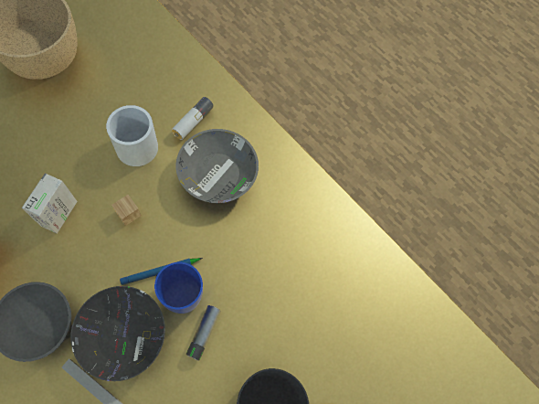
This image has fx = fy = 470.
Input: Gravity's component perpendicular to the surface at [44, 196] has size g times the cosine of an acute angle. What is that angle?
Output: 1°
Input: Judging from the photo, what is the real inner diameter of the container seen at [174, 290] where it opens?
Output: 5.2 centimeters
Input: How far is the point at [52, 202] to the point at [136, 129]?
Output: 16.8 centimeters
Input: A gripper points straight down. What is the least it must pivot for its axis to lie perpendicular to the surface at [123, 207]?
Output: 0°
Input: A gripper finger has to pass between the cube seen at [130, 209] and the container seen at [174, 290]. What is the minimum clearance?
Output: 9.3 centimeters
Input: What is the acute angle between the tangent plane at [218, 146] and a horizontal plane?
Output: 40°
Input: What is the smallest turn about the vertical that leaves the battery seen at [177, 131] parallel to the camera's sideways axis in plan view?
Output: 53°
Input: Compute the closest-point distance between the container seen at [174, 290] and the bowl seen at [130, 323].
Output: 0.4 centimeters
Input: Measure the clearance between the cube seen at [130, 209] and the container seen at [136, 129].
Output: 5.4 centimeters
